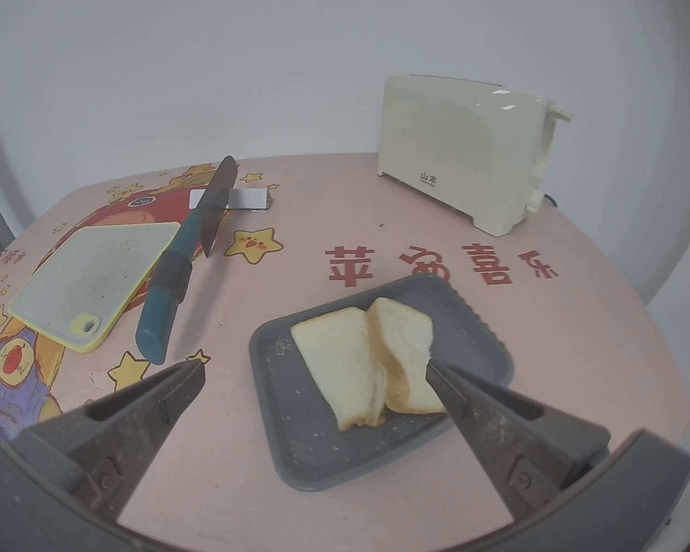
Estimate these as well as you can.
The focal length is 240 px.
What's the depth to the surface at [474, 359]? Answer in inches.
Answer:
Approximately 8.3 inches.
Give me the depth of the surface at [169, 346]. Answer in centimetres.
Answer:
Approximately 20.6 centimetres.
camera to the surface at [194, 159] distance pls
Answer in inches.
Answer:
Approximately 17.3 inches.
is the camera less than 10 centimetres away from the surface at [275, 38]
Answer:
No.
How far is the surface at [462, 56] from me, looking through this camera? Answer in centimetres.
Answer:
Approximately 38.1 centimetres.
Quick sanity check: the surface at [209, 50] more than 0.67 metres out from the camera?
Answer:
No.
